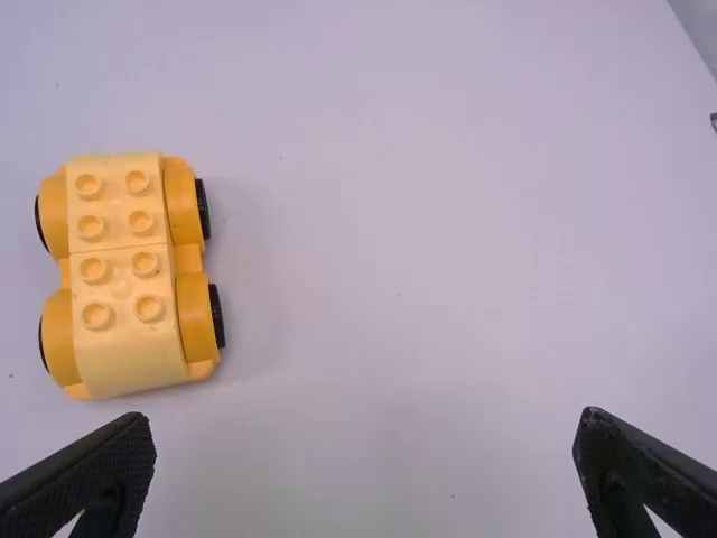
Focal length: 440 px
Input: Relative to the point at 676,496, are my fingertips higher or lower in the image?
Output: Higher.
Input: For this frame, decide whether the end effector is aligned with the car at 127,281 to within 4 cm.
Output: no
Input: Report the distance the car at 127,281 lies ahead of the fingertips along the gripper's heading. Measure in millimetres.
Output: 63 mm.
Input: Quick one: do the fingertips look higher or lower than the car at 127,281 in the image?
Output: Lower.
